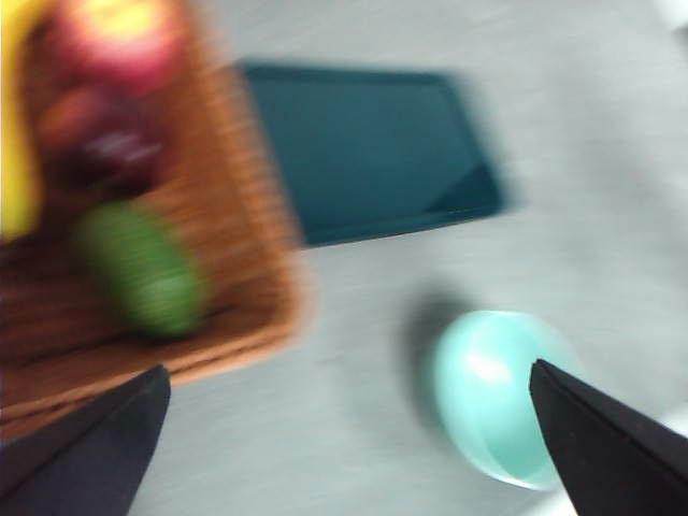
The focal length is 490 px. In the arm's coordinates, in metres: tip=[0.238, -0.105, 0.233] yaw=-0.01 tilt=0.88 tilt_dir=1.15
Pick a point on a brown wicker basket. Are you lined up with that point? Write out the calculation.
Brown wicker basket: at (66, 352)
Spot straight below the gripper: (203, 437)
Error right in the picture ~ -0.081 m
Error up in the picture ~ 0.041 m
Picture right, in the arm's axes = (cos(yaw), sin(yaw)) = (cos(-0.01), sin(-0.01)) = (1.000, -0.010)
Picture up, in the arm's axes = (-sin(yaw), cos(yaw)) = (0.010, 1.000)
Move = error right * picture right + error up * picture up = -0.081 * (1.000, -0.010) + 0.041 * (0.010, 1.000) = (-0.081, 0.042) m
Goal = tip + move = (0.238, -0.105) + (-0.081, 0.042) = (0.157, -0.063) m
Length of the move = sqrt((-0.081)**2 + 0.042**2) = 0.091 m
Lined up (within 0.02 m)? 0.091 >= 0.02, so no
